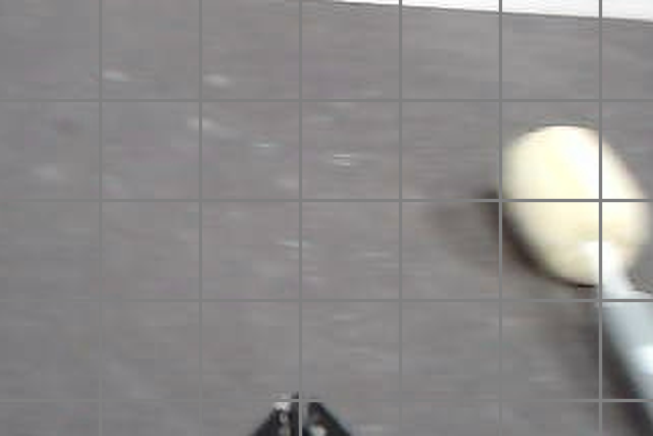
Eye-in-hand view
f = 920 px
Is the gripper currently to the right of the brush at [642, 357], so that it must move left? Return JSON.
{"answer": false}

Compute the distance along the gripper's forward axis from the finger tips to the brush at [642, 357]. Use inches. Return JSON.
{"answer_in": 8.2}

